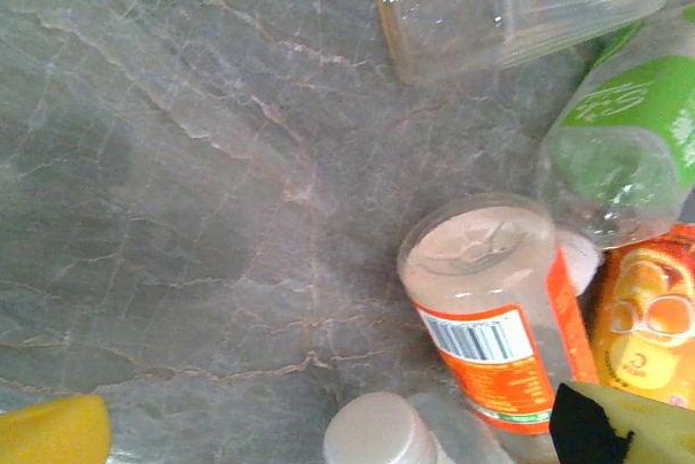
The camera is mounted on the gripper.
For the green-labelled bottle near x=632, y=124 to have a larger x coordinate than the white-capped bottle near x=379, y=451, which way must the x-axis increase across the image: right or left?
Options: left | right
right
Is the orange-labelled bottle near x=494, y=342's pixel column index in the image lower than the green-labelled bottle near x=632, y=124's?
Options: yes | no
yes
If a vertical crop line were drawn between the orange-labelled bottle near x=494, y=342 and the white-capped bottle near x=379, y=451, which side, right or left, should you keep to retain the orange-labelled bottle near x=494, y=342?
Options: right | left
right
